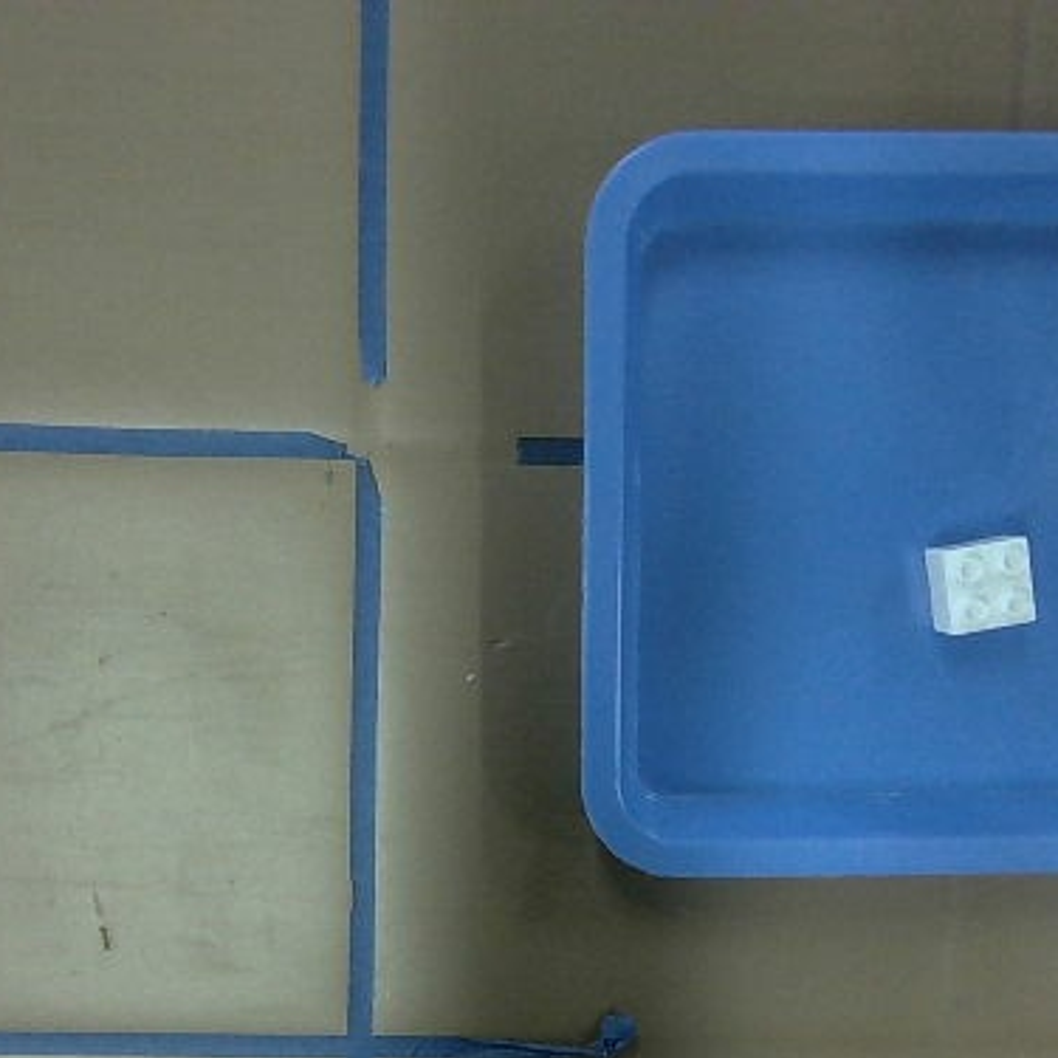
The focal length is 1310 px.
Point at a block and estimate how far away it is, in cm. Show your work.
Location: (983, 591)
Edge pixels: (929, 592), (1030, 579)
Size in pixels = √((1030 − 929)² + (592 − 579)²) = 102 px
Physical size ≈ 3.7 cm
Distance from the camera = focal length × physical size ÷ size in pixels = 1310 × 3.7 ÷ 102 = 47.5 cm
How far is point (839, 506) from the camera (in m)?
0.501
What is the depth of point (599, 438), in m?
0.465
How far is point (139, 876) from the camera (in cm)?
52.0
